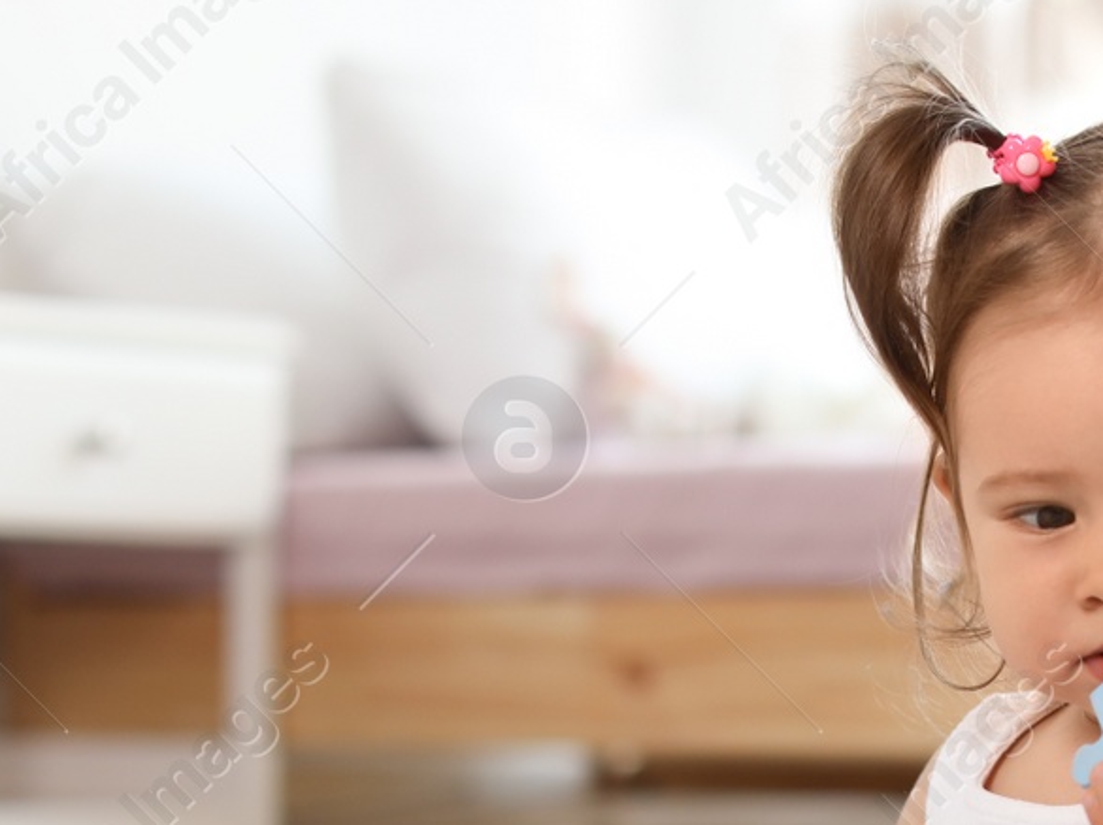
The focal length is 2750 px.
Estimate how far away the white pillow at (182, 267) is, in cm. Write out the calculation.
Opposite edges: (21, 218), (420, 438)
Actual span ≈ 41.9 cm
Apparent span = √((420 − 21)² + (438 − 218)²) = 456 px
Depth = focal length × actual span / apparent span = 2750 × 41.9 / 456 = 252.7 cm
